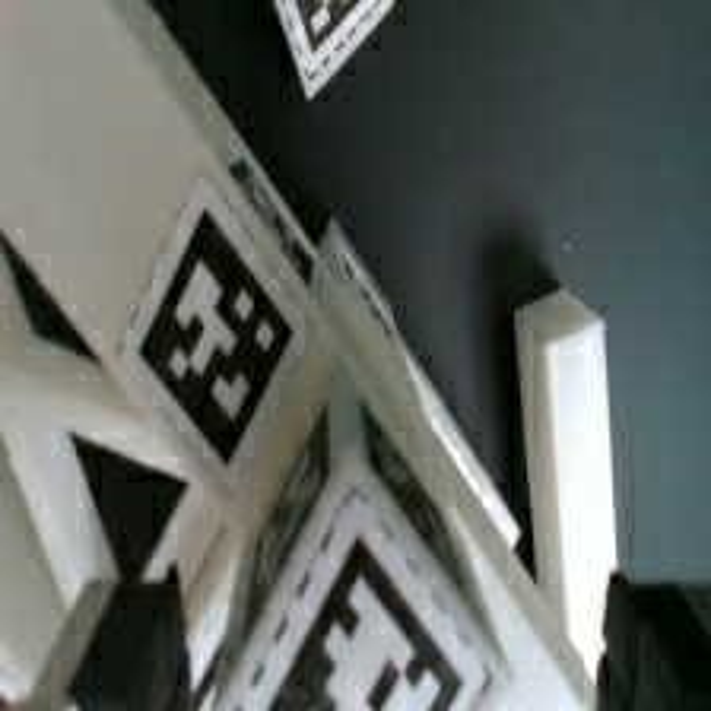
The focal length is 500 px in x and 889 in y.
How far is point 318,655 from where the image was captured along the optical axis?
0.067 meters

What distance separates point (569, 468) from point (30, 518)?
163 millimetres

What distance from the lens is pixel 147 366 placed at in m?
0.092

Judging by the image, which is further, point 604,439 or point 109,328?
point 604,439

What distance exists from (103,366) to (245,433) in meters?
0.033

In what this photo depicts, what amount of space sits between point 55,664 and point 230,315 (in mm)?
40

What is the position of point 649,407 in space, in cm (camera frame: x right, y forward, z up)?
(12.3, 21.5, -1.4)

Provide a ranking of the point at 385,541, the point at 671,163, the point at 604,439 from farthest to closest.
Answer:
the point at 671,163
the point at 604,439
the point at 385,541

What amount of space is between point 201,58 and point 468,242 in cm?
10.7

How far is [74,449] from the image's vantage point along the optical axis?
11.2 cm

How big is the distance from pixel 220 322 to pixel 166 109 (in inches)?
0.88

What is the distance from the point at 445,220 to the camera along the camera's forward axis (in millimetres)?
196

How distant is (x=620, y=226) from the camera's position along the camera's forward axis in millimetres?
202

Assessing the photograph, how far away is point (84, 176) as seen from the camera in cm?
8.6

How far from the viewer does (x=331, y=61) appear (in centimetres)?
15.4

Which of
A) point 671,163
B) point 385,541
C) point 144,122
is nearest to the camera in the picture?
point 385,541

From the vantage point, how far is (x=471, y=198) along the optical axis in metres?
0.195

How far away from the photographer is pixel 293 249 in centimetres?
10.2

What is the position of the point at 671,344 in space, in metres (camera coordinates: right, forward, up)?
(0.131, 0.212, 0.001)

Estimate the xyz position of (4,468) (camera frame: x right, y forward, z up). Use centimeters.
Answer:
(-7.7, 10.8, -1.4)

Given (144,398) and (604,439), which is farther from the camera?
(604,439)

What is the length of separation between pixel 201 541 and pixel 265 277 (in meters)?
0.038

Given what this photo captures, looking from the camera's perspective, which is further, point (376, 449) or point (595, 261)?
point (595, 261)
